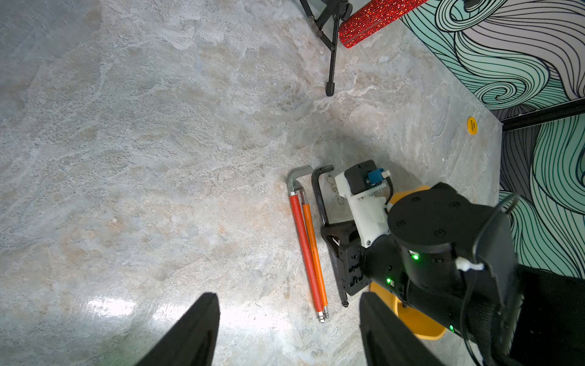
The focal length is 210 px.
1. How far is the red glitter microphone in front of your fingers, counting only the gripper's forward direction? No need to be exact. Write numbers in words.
two hundred ninety-nine millimetres
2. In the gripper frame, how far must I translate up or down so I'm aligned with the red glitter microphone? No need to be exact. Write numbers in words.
up: one hundred sixty-two millimetres
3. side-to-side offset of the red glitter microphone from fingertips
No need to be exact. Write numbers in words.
right: one hundred thirty millimetres
